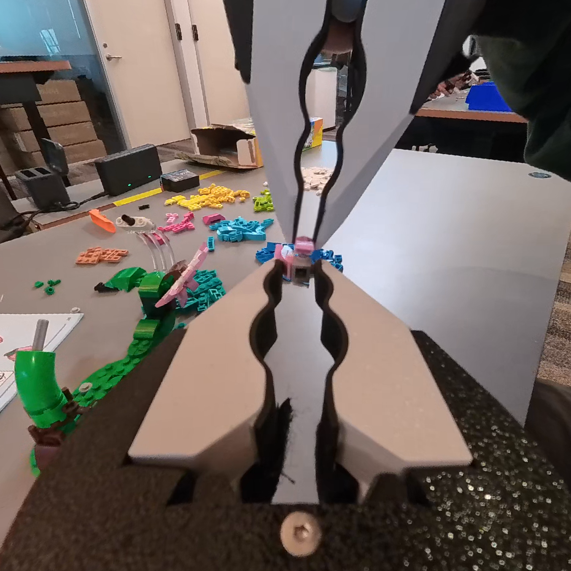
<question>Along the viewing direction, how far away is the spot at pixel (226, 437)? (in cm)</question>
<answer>About 7cm from the camera.</answer>
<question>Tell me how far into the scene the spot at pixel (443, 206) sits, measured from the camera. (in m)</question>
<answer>About 0.50m from the camera.</answer>
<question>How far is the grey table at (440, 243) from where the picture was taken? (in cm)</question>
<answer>That's 40cm.</answer>
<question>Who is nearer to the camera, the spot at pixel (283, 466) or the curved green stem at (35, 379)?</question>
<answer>It's the curved green stem at (35, 379).</answer>
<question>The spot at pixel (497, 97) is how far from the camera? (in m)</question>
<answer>About 1.53m.</answer>
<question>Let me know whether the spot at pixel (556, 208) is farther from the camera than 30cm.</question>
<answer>yes</answer>
